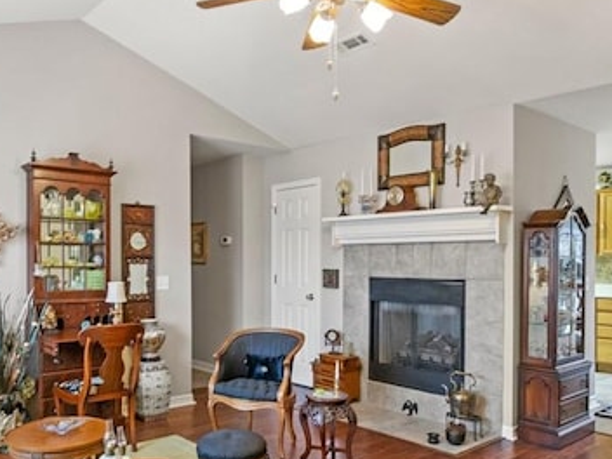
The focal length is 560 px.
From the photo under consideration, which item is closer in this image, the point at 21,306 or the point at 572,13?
the point at 572,13

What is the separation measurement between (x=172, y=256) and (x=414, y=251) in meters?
2.28

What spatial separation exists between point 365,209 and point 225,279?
223cm

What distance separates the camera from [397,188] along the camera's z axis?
530 cm

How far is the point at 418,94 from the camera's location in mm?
4864

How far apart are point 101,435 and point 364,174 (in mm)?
3630

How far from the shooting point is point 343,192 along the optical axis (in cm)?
567

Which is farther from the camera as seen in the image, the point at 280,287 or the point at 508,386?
the point at 280,287

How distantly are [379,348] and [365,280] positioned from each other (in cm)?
67

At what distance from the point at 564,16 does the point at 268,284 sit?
406cm

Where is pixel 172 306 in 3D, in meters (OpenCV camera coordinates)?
(-1.31, 0.76, 5.39)

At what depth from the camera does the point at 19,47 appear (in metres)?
4.47

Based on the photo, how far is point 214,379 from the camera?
13.7 ft

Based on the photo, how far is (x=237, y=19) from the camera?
445 centimetres

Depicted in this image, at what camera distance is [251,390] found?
4.03 meters

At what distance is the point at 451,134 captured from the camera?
5002 mm

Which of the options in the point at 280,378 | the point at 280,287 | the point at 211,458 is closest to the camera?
the point at 211,458

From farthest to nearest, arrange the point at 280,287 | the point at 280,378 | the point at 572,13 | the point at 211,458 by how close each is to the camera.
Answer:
the point at 280,287 > the point at 280,378 > the point at 572,13 > the point at 211,458

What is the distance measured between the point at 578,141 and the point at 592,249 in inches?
39.1

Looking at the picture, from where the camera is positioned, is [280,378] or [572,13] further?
[280,378]

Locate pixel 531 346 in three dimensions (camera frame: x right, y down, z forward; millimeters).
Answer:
(1764, 940, 4597)

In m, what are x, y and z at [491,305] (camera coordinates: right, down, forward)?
(1.48, 0.62, 4.70)

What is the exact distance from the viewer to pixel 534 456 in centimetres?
415
